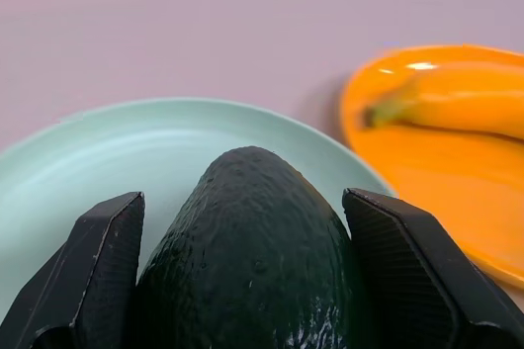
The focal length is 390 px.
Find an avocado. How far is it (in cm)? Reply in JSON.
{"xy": [250, 313], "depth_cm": 6.6}
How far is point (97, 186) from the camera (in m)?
0.19
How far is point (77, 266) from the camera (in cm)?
6.6
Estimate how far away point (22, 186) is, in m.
0.19
